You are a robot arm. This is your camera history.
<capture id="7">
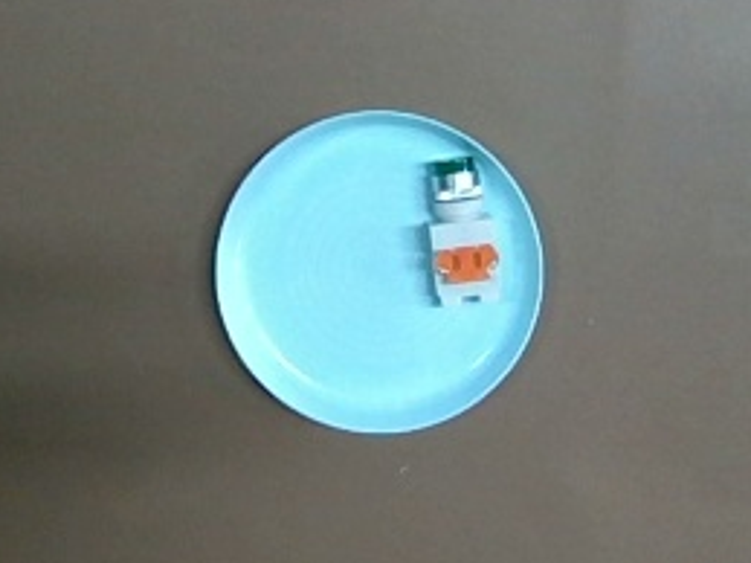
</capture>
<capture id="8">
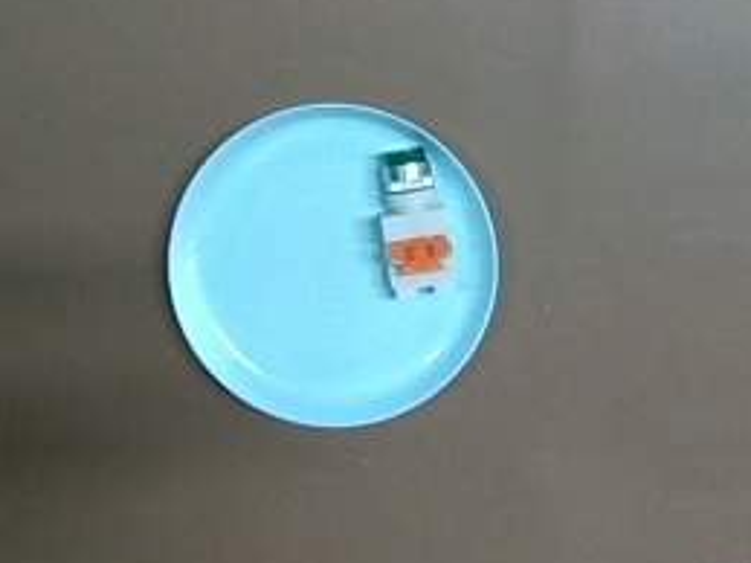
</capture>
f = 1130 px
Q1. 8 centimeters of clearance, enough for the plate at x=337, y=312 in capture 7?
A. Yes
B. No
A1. B

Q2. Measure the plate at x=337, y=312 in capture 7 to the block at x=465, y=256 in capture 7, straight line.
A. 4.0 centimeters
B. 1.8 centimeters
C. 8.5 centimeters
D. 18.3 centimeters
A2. C

